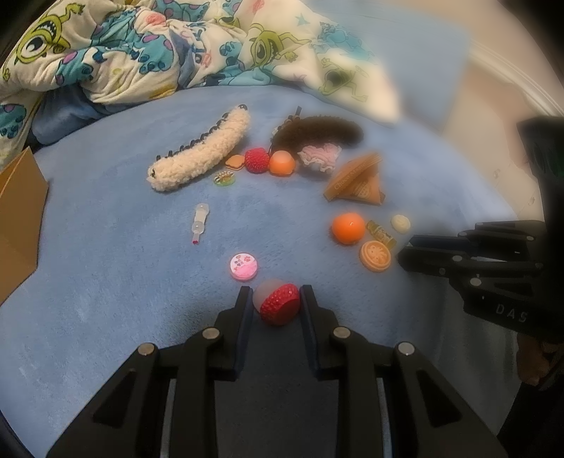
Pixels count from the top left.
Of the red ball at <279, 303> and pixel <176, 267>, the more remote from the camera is pixel <176, 267>.
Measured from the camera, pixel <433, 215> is 18.8 cm away.
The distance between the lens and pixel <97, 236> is 14.1 cm.
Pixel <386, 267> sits 14.0 cm from the camera.
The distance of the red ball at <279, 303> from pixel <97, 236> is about 16.4 cm.
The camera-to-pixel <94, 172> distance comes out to 20.1 cm.
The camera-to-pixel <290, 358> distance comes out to 10.5 cm.
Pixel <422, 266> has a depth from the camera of 12.7 cm.
